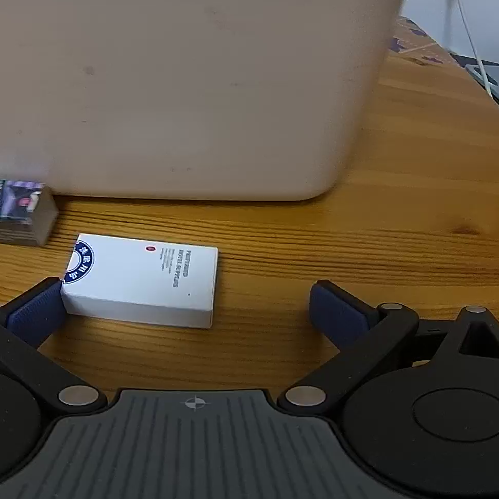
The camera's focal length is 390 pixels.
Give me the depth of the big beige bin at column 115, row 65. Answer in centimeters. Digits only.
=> 12.7
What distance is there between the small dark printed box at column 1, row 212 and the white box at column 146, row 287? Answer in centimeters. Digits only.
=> 7.5
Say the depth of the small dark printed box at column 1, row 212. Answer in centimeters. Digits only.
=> 15.7
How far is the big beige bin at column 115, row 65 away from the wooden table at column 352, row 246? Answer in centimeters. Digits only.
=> 13.7
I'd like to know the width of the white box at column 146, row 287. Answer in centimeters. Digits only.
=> 3.3
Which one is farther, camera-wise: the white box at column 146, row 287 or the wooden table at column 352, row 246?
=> wooden table
